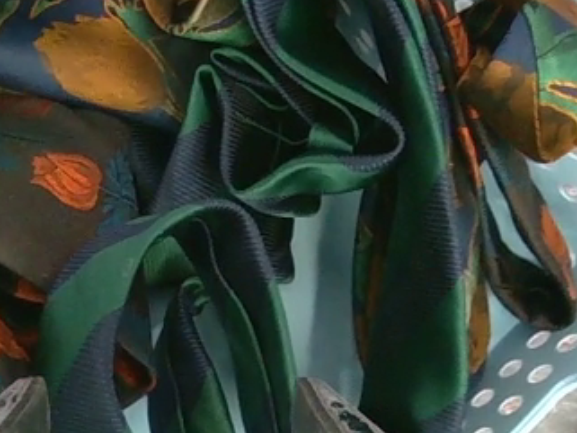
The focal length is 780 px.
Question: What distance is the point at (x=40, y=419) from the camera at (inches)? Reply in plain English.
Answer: Seen from the camera, the point at (x=40, y=419) lies at a depth of 5.2 inches.

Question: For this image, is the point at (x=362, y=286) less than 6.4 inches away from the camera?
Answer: No

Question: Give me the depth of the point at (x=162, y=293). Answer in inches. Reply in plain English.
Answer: As far as I can tell, the point at (x=162, y=293) is 8.6 inches from the camera.

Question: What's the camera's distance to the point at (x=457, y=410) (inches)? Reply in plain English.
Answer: The distance between the lens and the point at (x=457, y=410) is 9.0 inches.

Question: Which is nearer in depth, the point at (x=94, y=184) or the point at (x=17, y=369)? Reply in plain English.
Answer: In the comparison between the point at (x=94, y=184) and the point at (x=17, y=369), the closer to the camera is the point at (x=17, y=369).

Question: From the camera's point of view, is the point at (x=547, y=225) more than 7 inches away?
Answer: Yes

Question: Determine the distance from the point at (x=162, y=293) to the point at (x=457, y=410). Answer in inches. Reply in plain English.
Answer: From the point at (x=162, y=293) to the point at (x=457, y=410) it is 3.6 inches.

